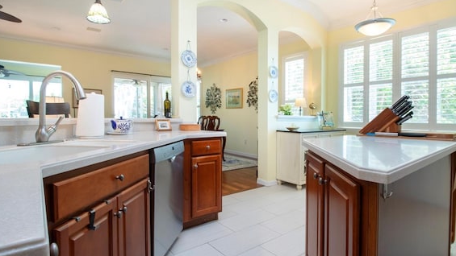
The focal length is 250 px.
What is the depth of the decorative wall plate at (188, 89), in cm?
268.6
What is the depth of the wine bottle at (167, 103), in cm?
299.6
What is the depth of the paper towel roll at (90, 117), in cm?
169.4
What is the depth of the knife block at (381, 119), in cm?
197.2
